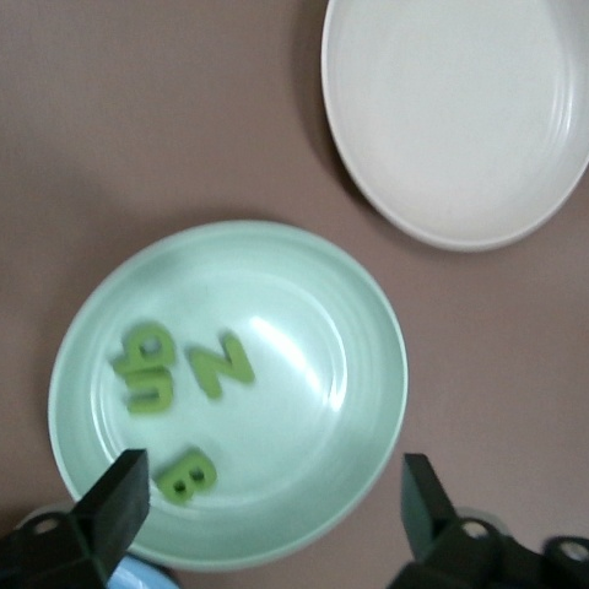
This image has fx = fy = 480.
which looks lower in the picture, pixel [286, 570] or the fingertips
pixel [286, 570]
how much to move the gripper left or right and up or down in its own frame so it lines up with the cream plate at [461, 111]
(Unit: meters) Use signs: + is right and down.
(0.108, -0.168)
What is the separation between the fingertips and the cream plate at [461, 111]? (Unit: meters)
0.249
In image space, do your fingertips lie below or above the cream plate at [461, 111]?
below
